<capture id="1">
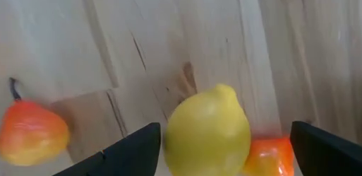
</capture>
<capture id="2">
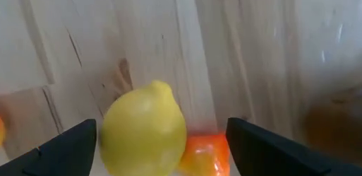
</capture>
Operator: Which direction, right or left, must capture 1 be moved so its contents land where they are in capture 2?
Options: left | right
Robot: left
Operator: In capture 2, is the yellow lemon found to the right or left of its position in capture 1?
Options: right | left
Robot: left
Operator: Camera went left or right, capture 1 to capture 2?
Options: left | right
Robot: right
